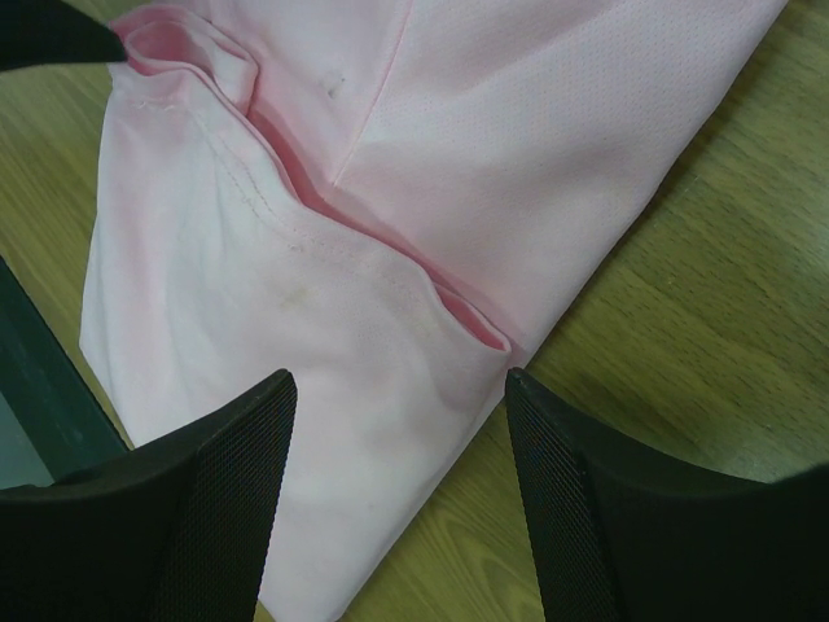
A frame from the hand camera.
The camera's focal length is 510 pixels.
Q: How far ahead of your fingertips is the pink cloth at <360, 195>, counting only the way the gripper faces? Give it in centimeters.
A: 6.6 cm
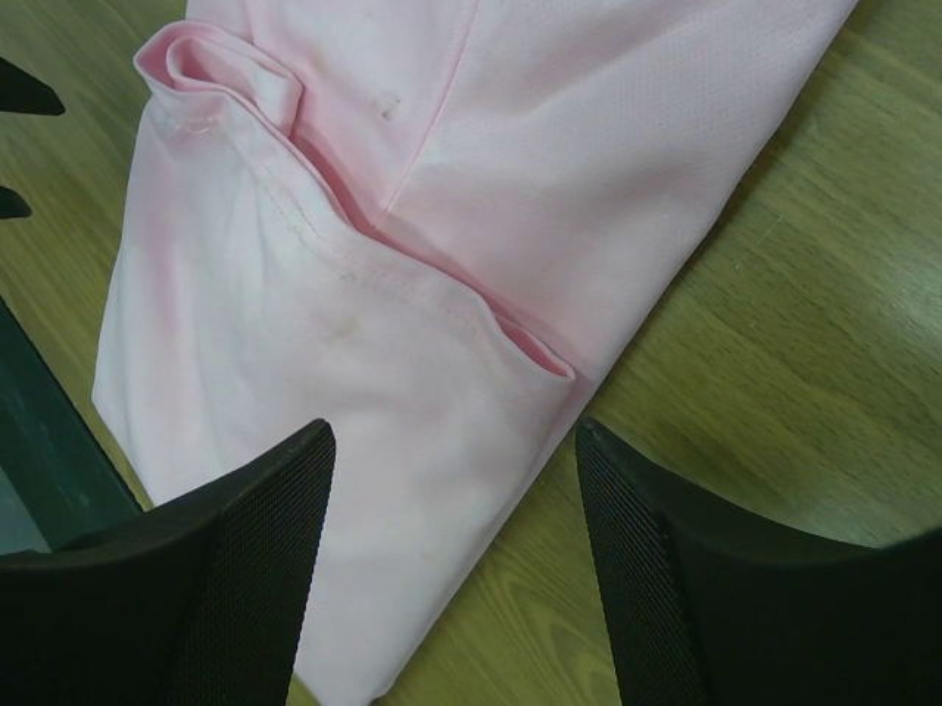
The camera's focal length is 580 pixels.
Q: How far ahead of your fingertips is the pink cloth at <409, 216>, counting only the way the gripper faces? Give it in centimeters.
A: 7.8 cm
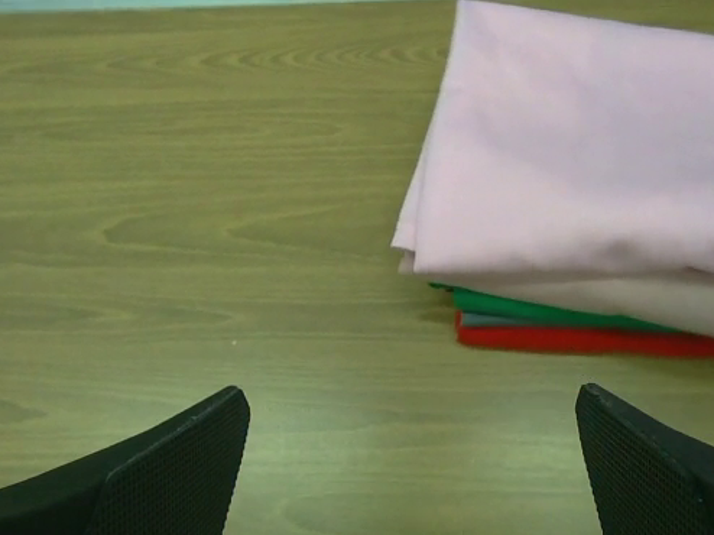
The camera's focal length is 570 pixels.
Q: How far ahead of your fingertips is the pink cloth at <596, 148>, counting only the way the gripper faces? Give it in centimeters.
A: 21.0 cm
